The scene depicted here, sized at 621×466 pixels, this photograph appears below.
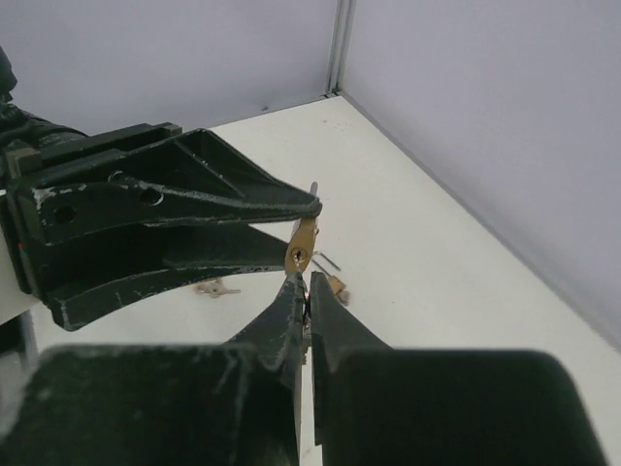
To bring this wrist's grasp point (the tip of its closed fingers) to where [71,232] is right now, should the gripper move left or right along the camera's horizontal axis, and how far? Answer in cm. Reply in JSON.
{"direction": "left", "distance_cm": 9.4}

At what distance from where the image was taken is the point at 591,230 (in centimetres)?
55.4

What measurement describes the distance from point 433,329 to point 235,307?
11.26 inches

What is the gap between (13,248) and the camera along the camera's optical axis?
0.507 ft

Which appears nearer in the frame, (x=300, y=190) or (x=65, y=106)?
(x=300, y=190)

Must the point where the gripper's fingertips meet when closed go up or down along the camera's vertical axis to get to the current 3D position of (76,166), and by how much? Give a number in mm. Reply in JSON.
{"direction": "up", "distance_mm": 46}

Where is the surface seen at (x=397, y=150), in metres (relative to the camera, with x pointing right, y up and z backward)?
(0.181, 0.180, -0.802)

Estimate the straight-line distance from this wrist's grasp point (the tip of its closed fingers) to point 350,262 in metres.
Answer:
0.460

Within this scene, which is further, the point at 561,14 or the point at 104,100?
the point at 104,100

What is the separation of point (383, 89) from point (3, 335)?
0.788 m

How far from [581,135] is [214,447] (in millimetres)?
645

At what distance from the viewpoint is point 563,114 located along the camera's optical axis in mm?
533

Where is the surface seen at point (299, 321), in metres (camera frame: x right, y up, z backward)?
(-0.003, -0.022, -0.096)

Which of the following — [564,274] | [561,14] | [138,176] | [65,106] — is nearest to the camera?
[138,176]

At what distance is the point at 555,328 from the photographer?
56.7 centimetres

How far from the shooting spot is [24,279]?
0.541 ft

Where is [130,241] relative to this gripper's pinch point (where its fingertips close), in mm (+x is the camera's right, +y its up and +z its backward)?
(-92, 15, -44)

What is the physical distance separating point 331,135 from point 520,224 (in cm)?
40.8

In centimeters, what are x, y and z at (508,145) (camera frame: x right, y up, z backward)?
(32.6, 15.0, -62.0)

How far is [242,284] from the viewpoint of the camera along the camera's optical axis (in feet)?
1.830

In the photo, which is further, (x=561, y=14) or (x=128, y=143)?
(x=561, y=14)

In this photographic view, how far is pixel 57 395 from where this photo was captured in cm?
3.2

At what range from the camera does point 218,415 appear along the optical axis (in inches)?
1.22

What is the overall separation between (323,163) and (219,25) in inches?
13.10

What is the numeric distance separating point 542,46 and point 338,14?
46.5cm

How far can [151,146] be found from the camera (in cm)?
18.2

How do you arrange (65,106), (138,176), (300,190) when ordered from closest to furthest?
(138,176), (300,190), (65,106)
